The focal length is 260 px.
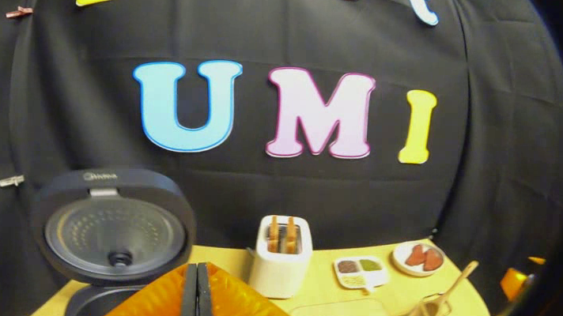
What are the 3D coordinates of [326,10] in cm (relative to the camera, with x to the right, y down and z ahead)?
(18.5, -50.7, 66.9)

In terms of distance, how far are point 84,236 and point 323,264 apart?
641 millimetres

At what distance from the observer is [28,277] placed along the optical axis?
0.483m

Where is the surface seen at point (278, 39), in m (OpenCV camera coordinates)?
(0.016, -0.389, 0.671)

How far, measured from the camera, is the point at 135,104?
650 mm

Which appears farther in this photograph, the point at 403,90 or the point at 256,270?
the point at 403,90

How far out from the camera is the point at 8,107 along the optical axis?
0.452 meters

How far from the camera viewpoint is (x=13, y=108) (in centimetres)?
47.3

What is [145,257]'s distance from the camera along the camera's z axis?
32.2 cm

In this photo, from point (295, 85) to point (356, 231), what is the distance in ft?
1.888

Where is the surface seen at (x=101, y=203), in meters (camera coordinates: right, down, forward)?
(-0.197, 0.062, 0.227)

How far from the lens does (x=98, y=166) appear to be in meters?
0.619

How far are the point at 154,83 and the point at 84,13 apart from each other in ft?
1.393

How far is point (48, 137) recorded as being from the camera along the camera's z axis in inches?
22.40

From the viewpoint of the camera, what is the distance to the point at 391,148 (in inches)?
31.81

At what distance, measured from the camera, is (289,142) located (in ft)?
2.449

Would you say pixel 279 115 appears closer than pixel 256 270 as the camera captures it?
No

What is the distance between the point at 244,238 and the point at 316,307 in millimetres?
356

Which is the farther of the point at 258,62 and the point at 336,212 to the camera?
the point at 336,212

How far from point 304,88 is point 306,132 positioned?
146 millimetres

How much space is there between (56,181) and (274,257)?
1.414 feet
